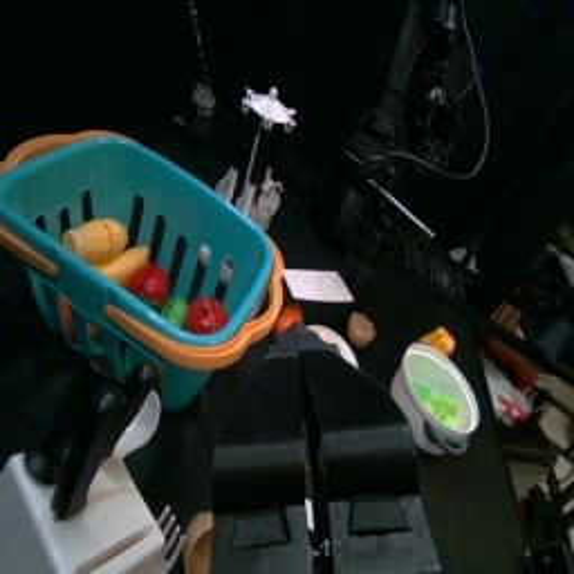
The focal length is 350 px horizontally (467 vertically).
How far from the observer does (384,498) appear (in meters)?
0.071

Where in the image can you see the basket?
[140,236]
